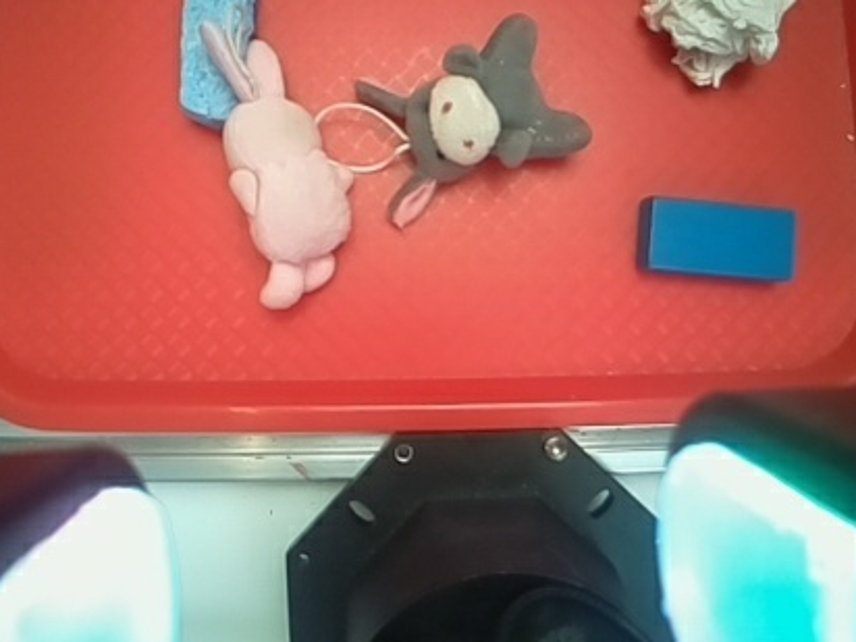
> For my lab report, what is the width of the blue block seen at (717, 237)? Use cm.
Best guess: 3.1 cm.
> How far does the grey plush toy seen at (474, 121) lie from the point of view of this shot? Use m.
0.254 m from the camera.
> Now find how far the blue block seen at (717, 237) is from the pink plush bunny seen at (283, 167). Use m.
About 0.176 m apart.
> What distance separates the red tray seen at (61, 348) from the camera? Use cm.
Approximately 28.3 cm.
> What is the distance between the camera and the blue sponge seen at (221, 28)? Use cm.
Looks like 26.8 cm.
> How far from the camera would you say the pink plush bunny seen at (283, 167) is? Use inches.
10.0 in, roughly.
